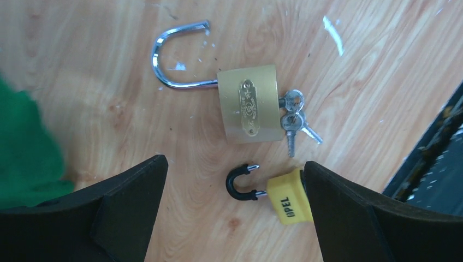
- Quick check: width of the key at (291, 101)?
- 2.2 cm
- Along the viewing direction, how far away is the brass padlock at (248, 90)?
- 19.9 cm
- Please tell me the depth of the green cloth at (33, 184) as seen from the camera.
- 20.4 cm
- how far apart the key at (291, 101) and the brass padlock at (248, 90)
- 4.0 cm
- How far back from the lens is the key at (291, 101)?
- 20.6 cm
